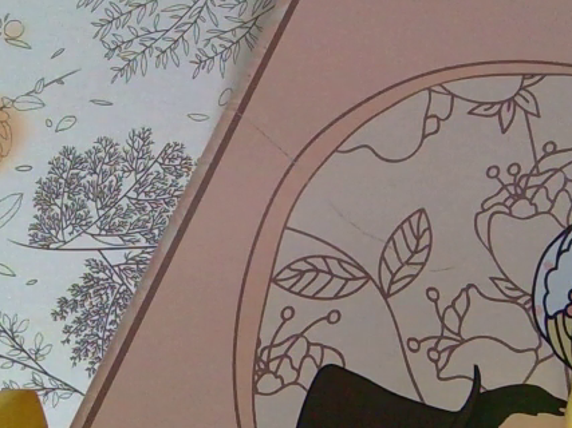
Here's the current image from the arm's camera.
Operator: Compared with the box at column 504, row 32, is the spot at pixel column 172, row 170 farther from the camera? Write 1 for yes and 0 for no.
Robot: 1
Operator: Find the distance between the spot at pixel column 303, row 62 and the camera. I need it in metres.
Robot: 0.11
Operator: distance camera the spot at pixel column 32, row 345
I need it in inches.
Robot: 7
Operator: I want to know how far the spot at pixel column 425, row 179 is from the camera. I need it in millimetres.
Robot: 99
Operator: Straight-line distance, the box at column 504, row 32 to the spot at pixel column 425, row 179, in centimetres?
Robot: 3
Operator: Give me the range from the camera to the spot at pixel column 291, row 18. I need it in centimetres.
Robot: 11
